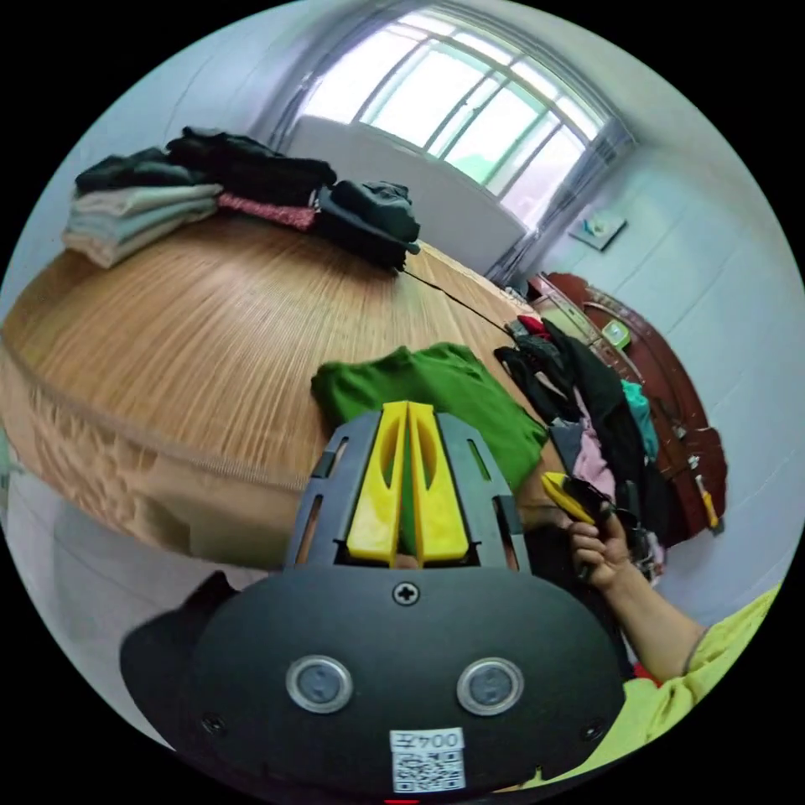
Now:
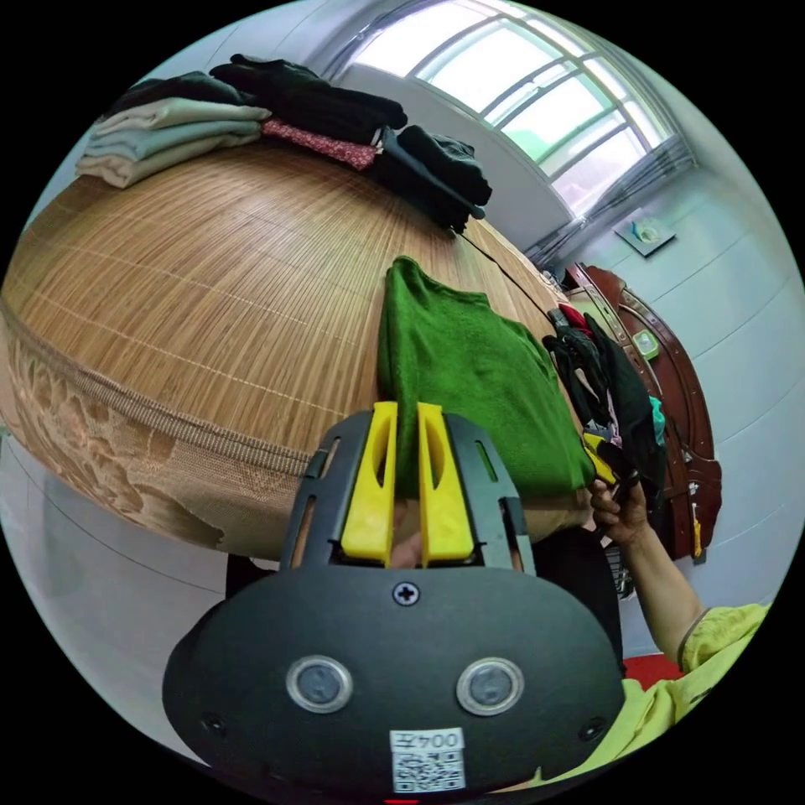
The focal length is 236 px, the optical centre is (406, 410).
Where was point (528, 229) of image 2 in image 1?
[487, 251]
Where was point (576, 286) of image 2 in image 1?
[539, 295]
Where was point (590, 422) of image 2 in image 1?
[555, 420]
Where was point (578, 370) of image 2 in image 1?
[538, 373]
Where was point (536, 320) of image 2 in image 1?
[488, 336]
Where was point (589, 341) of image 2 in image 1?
[548, 344]
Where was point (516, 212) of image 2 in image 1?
[472, 237]
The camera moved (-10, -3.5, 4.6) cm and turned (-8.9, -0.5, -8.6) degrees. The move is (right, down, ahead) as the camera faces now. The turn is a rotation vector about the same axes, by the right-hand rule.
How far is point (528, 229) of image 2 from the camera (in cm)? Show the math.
Match in image 1: (487, 251)
Lens distortion: too large to triangulate
Depth: about 190.4 cm
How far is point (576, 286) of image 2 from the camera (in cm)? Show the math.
Match in image 1: (539, 295)
Lens distortion: too large to triangulate
Depth: about 172.3 cm
